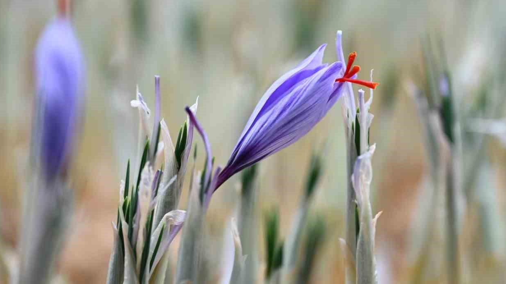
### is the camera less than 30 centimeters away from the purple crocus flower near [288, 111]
Yes.

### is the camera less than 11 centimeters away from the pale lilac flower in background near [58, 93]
No.

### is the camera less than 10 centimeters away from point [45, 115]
No.

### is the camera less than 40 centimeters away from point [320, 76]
Yes.

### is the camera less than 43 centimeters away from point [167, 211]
Yes.

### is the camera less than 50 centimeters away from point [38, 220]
Yes.

